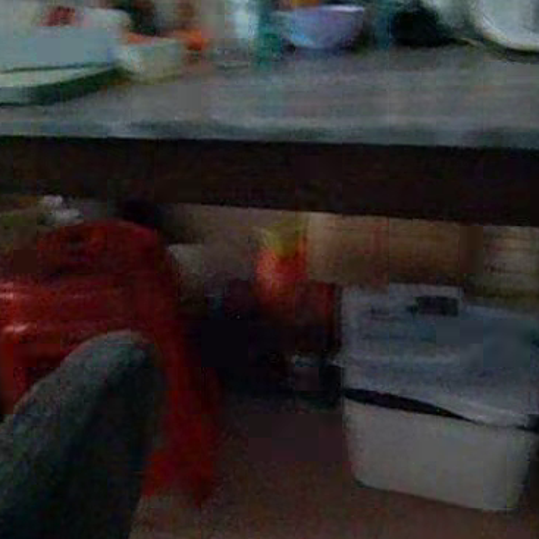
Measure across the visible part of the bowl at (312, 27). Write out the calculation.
True span: about 12.9 cm
Edges: (282, 27), (362, 27)
Span in pixels = 362 - 282 = 80 px
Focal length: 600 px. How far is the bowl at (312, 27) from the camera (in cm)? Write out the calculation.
Distance = focal length * true span / span in pixels = 600 * 12.9 / 80 = 96.8 cm
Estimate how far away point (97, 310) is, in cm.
88.7
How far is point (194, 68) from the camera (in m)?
0.87
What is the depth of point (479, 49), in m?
0.88
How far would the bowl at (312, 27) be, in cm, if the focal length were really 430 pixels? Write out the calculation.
Distance = focal length * true span / span in pixels = 430 * 12.9 / 80 = 69.3 cm
